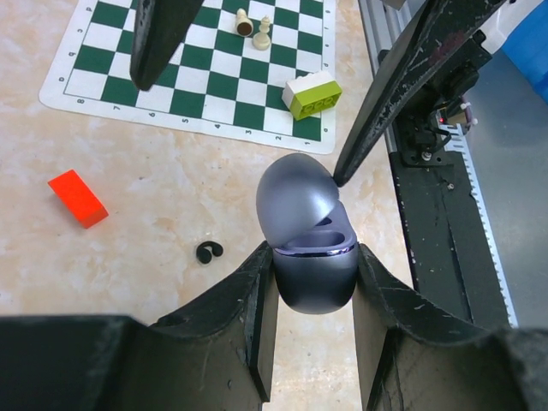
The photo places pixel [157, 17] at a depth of 124 mm.
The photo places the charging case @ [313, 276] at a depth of 108 mm.
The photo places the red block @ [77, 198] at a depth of 367 mm.
